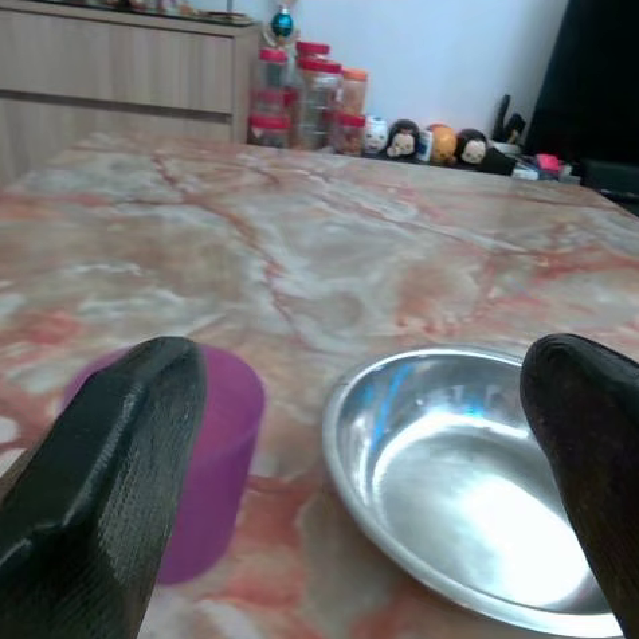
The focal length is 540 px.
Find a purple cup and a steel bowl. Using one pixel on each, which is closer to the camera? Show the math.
Purple cup: pixel (216, 525), depth ~ 21.7 cm
Steel bowl: pixel (436, 461), depth ~ 29.8 cm
Depths: 21.7 < 29.8
Closer to the camera: purple cup
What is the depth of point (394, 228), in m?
0.636
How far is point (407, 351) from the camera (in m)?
0.314
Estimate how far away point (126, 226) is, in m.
0.545
